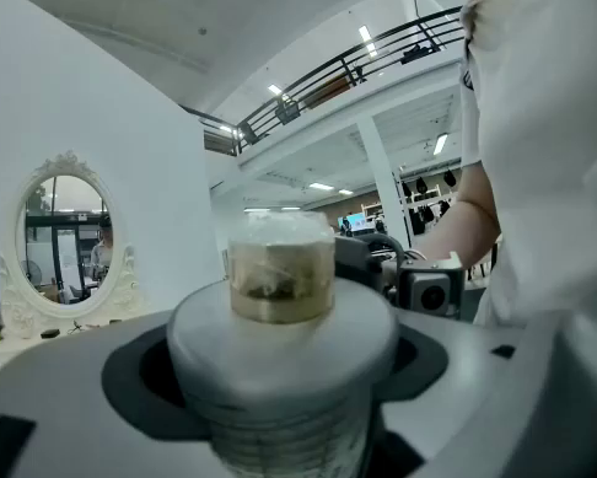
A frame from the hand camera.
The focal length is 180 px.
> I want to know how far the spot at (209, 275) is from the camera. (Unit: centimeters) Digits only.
102.1
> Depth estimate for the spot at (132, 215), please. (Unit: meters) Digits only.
0.664
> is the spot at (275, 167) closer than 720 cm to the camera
Yep
